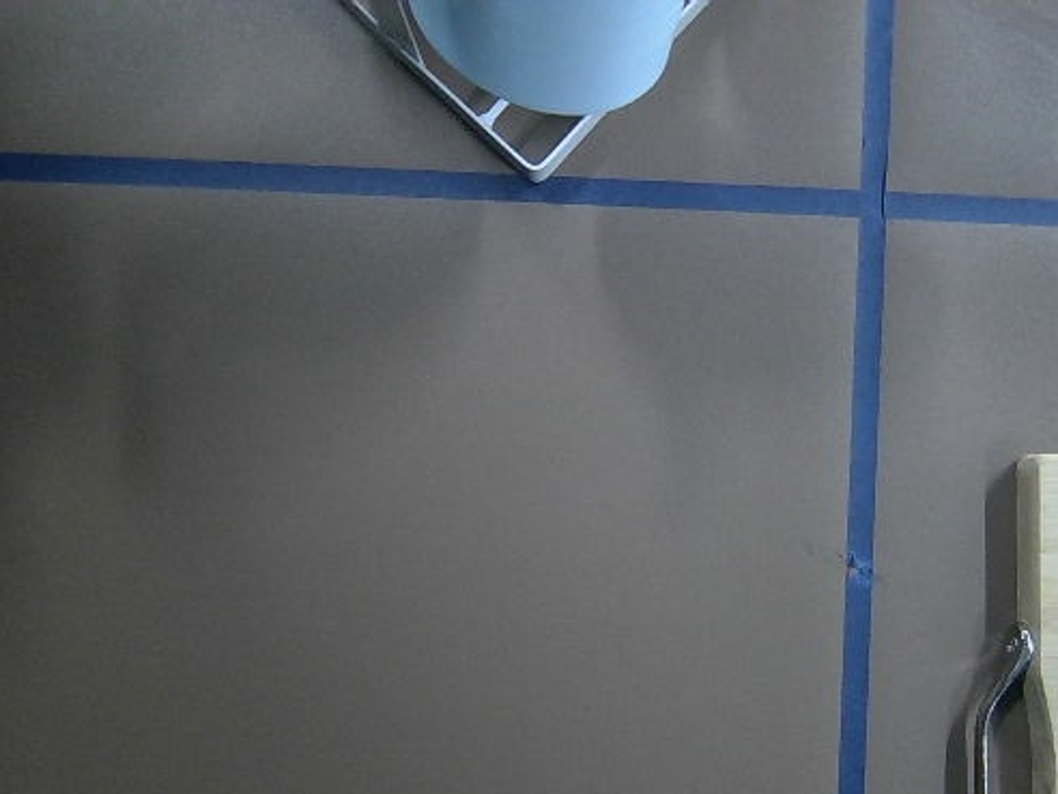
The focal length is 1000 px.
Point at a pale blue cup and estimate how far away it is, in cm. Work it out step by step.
Location: (551, 54)
Endpoints: (444, 57), (667, 57)
Size in pixels = 667 - 444 = 223 px
Real size ~ 5.9 cm
Distance = focal length * real size / size in pixels = 1000 * 5.9 / 223 = 26.5 cm
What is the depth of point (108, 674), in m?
0.355
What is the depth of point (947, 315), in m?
0.368
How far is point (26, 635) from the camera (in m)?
0.354
